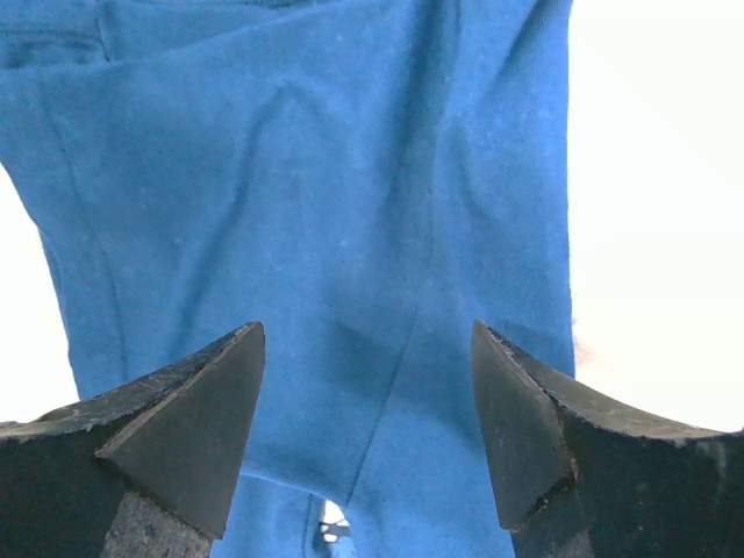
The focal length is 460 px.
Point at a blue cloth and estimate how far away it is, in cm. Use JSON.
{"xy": [337, 173], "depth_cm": 17.7}
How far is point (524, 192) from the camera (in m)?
0.158
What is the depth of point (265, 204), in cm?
18.4
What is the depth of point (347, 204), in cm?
17.8
